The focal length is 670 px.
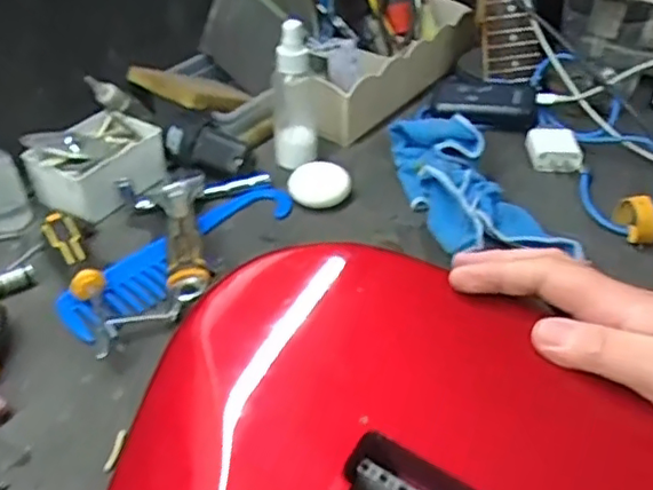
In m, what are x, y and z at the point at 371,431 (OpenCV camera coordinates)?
(0.022, 0.091, 0.325)

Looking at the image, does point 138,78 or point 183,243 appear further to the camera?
point 138,78

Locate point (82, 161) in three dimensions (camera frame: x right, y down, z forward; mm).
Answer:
(-219, -75, 599)

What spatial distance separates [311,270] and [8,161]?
33.0cm

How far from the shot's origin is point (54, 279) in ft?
1.738

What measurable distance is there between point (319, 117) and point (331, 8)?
156 millimetres

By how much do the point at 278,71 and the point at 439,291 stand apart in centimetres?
31.7

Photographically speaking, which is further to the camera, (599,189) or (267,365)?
(599,189)

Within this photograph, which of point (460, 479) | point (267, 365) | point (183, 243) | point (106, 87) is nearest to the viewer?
point (460, 479)

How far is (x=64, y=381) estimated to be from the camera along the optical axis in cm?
45.9

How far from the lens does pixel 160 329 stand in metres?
0.483

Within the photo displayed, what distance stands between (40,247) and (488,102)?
459 millimetres

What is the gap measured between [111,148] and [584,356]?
1.493ft

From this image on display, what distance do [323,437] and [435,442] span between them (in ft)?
0.178

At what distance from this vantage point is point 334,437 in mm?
325

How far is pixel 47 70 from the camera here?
604 millimetres

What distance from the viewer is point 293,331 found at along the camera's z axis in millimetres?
364

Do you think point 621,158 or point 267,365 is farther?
point 621,158

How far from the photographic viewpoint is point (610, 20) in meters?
0.805

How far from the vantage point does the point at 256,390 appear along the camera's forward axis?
33.9 cm

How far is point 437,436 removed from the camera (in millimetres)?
325

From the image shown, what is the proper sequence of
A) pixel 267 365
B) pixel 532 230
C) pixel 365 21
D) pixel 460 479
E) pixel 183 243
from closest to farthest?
pixel 460 479 < pixel 267 365 < pixel 183 243 < pixel 532 230 < pixel 365 21

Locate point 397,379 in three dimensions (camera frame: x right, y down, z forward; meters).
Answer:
(0.037, 0.070, 0.348)
